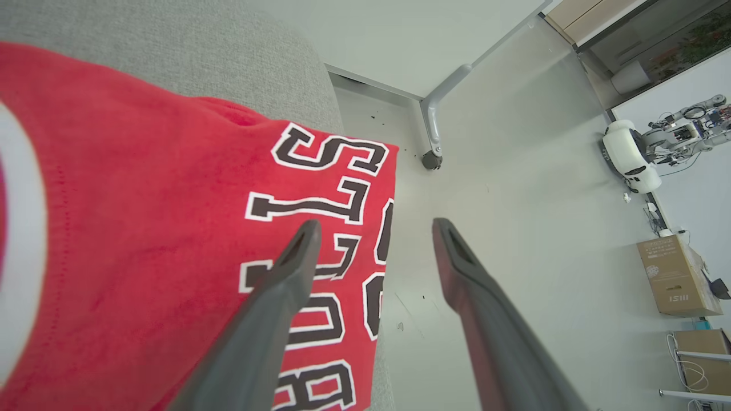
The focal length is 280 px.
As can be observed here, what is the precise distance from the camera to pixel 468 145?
3.819 ft

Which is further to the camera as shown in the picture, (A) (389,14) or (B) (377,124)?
(B) (377,124)

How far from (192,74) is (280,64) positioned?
0.246ft

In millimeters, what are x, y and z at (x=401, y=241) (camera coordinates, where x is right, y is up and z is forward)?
(103, -100, 775)

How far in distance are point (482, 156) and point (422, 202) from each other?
49.1 centimetres

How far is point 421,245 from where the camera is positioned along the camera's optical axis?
0.804 meters

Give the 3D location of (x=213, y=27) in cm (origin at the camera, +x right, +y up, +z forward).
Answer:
(-11.7, 13.9, 21.2)

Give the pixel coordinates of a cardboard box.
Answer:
(677, 277)

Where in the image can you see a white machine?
(627, 154)

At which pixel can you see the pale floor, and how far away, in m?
[514,228], 1.111 m

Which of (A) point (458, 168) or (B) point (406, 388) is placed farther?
(A) point (458, 168)

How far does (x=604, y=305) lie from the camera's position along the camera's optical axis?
1.283m

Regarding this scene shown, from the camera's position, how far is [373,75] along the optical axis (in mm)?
749

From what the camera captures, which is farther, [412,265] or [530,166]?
[530,166]

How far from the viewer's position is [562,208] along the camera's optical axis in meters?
1.404

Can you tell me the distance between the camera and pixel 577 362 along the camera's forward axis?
1.027 meters

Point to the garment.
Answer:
(143, 228)

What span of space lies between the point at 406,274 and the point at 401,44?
571mm

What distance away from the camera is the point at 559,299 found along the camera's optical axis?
3.606 feet

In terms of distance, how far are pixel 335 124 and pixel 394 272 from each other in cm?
52.6

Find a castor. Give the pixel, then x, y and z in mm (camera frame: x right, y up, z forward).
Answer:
(432,161), at (220, 143, 913)

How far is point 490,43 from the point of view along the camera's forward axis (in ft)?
2.321
